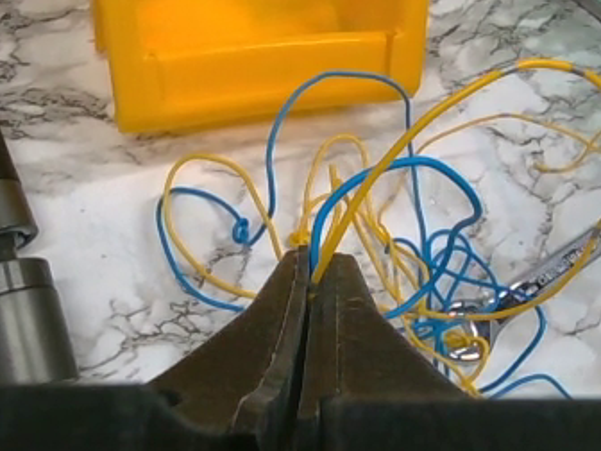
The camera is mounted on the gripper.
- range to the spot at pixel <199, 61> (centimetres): 24.7
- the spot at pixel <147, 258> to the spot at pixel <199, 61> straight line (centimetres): 7.3
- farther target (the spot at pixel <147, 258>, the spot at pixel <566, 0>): spot at pixel <566, 0>
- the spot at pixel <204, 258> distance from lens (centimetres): 26.5
